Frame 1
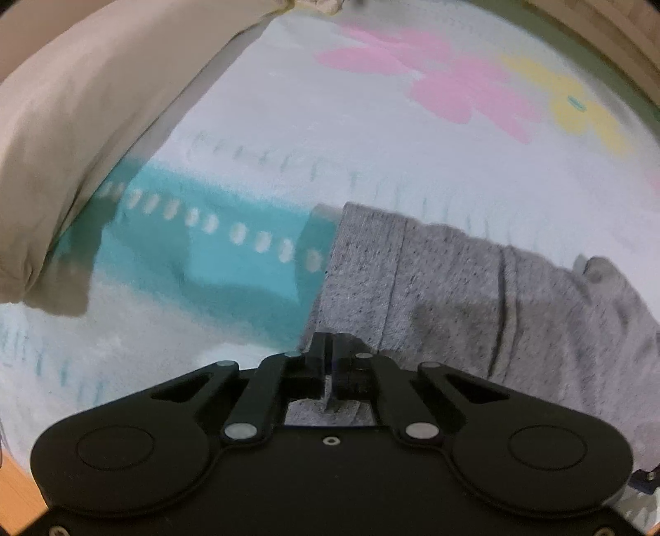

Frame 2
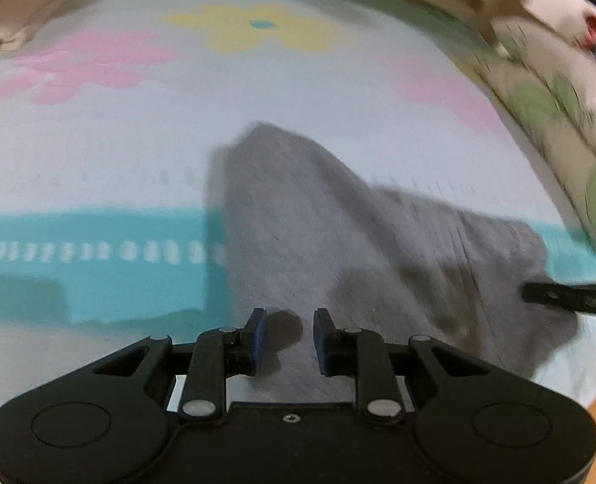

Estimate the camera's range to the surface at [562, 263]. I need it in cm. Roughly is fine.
36 centimetres

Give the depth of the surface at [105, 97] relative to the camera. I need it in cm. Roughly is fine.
28 centimetres

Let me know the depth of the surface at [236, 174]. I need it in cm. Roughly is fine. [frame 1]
22 centimetres

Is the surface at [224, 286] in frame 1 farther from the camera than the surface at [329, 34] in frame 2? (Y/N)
N

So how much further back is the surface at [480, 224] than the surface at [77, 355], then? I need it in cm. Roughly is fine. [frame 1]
9 centimetres

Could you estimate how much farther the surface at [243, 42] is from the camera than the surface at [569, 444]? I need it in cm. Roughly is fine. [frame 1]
24 centimetres

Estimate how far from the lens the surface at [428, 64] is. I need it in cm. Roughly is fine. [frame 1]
33 centimetres

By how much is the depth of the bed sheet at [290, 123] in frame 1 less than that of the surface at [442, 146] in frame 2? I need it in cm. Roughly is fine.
15 centimetres

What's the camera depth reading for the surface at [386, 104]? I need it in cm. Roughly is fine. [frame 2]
41 centimetres

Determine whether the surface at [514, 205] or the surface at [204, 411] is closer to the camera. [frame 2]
the surface at [204, 411]

